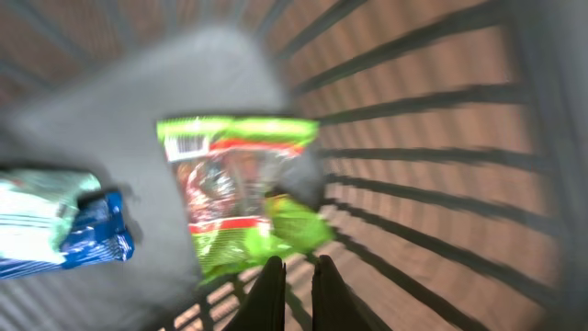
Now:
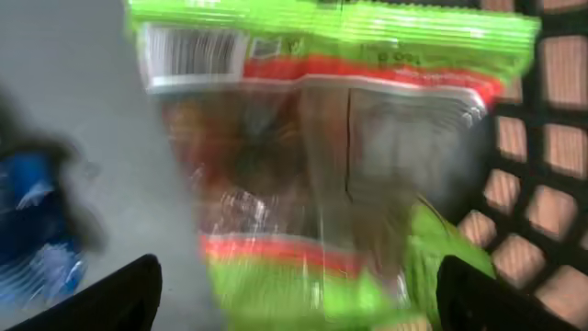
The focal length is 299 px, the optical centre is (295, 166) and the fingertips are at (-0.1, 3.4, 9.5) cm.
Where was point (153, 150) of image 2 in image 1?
[166, 188]
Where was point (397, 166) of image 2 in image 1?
[271, 181]
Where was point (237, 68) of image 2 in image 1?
[206, 147]
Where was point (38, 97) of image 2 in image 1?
[115, 166]
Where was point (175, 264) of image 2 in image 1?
[176, 246]
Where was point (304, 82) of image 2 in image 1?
[230, 150]
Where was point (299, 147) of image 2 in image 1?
[230, 177]
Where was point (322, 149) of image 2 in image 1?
[240, 178]
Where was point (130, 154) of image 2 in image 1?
[155, 190]
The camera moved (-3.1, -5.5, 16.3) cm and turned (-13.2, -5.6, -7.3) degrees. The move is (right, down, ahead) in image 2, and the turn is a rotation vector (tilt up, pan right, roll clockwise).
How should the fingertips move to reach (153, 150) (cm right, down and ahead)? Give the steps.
Match in image 1: (166, 188)
Lens distortion: small
With the camera's turn undone = (166, 188) rotated by (13.2, 5.6, 7.3) degrees = (200, 105)
Disparity in x = 200 - 153 = 47 px
Pixels from centre = 200 - 295 = -95 px
Depth = (focal length * move right - pixels from centre * move ahead) / disparity = (299 * (-3.1) - (-95) * 16.3) / 47 = (-926.9 - (-1548.5)) / 47 = 621.6 / 47 = 13.2 cm
Right of the camera = (x - centre x) * depth / focal length = (153 - 295) * 13.2 / 299 = -6.3 cm
Down from the camera = (y - centre y) * depth / focal length = (150 - 166) * 13.2 / 299 = -0.7 cm
From the fingertips = (right, down, depth) - fingertips = (-6.3, -0.7, 13.2) - (-0.1, 3.4, 9.5) = (-6.2, -4.1, 3.7) cm
If I closed now, would that point be between the fingertips? no
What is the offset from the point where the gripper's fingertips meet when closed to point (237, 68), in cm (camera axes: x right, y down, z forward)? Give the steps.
Match in image 1: (206, 147)
Lens distortion: small
With the camera's turn undone = (206, 147) rotated by (13.2, 5.6, 7.3) degrees = (241, 67)
Disparity in x = 241 - 237 = 4 px, too small to triangulate
Depth: about 12.0 cm
Right of the camera = (x - centre x) * depth / focal length = (237 - 295) * 12.0 / 299 = -2.3 cm
Down from the camera = (y - centre y) * depth / focal length = (68 - 166) * 12.0 / 299 = -3.9 cm
From the fingertips = (right, down, depth) - fingertips = (-2.3, -3.9, 12.0) - (-0.1, 3.4, 9.5) = (-2.2, -7.3, 2.5) cm
If I closed now, would that point be between the fingertips? no
